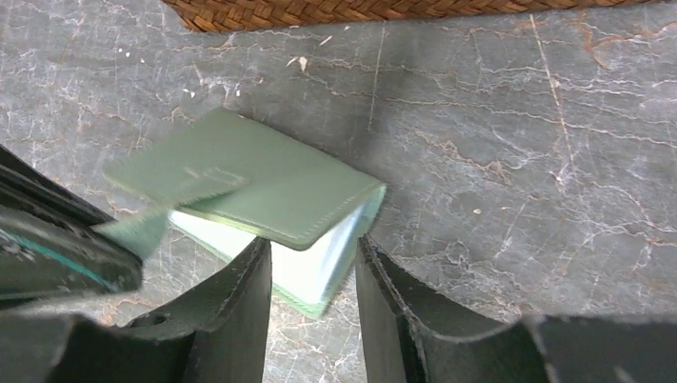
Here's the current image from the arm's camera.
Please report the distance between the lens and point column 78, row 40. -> Roughly 27.6 centimetres.
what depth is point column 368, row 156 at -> Roughly 21.6 centimetres.
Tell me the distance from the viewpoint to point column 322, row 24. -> Roughly 22.9 centimetres.
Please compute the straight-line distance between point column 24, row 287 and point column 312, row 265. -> Roughly 12.7 centimetres.
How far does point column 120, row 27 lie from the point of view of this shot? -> Roughly 26.7 centimetres.
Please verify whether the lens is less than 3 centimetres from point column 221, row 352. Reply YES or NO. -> NO.
